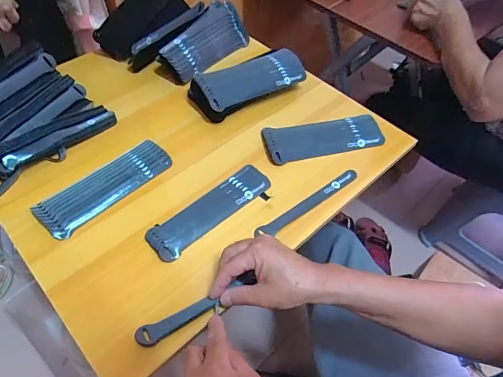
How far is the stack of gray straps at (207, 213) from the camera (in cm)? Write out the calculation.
Edge pixels: (154, 251), (259, 171)
Real size ≈ 19.5 cm
Apparent size = √((259 − 154)² + (251 − 171)²) = 132 px
Focal length ≈ 340 px
Distance = focal length × real size ÷ apparent size = 340 × 19.5 ÷ 132 = 50.2 cm
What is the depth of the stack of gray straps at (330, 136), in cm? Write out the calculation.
Edge pixels: (265, 147), (381, 131)
Real size ≈ 20.1 cm
Apparent size = √((381 − 265)² + (147 − 131)²) = 117 px
Distance = focal length × real size ÷ apparent size = 340 × 20.1 ÷ 117 = 58.4 cm
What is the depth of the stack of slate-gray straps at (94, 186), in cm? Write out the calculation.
Edge pixels: (42, 225), (167, 153)
Real size ≈ 21.5 cm
Apparent size = √((167 − 42)² + (225 − 153)²) = 144 px
Distance = focal length × real size ÷ apparent size = 340 × 21.5 ÷ 144 = 50.8 cm
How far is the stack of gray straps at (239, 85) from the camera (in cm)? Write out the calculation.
Edge pixels: (195, 104), (296, 54)
Real size ≈ 20.5 cm
Apparent size = √((296 − 195)² + (104 − 54)²) = 113 px
Distance = focal length × real size ÷ apparent size = 340 × 20.5 ÷ 113 = 61.7 cm
